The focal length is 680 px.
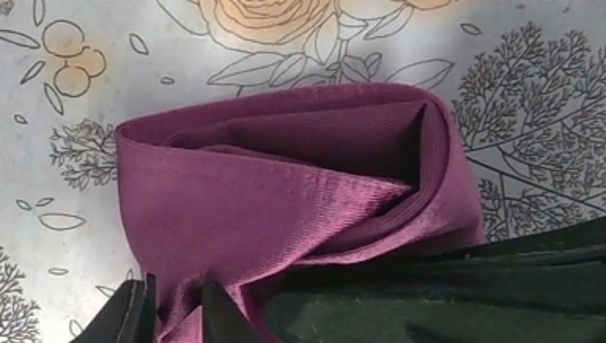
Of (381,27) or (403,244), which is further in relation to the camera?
(381,27)

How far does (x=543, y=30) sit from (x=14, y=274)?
0.494 feet

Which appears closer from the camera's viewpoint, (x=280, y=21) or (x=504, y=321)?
(x=504, y=321)

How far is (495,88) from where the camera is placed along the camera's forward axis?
19.0 cm

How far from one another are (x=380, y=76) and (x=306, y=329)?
67mm

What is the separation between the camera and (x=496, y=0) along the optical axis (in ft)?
0.599

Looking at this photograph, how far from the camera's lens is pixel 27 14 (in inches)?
5.75

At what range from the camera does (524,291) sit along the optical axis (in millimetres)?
138

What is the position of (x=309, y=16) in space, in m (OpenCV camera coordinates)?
(0.001, -0.037, 0.168)

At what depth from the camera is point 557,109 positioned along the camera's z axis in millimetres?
199

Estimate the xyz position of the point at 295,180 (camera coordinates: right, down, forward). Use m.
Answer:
(-0.002, 0.002, 0.140)

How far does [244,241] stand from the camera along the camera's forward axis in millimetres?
141

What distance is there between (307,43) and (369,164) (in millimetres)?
36

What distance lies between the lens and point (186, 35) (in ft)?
0.522

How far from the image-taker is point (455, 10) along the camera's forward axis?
18.0 cm

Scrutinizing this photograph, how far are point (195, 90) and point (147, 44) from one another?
0.053ft

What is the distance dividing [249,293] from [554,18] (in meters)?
0.108

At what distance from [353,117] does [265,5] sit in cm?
3.5

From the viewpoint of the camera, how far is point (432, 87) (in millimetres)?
184

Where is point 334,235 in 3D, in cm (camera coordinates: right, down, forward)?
(0.6, 1.3, 14.4)

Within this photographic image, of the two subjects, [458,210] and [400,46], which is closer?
[458,210]
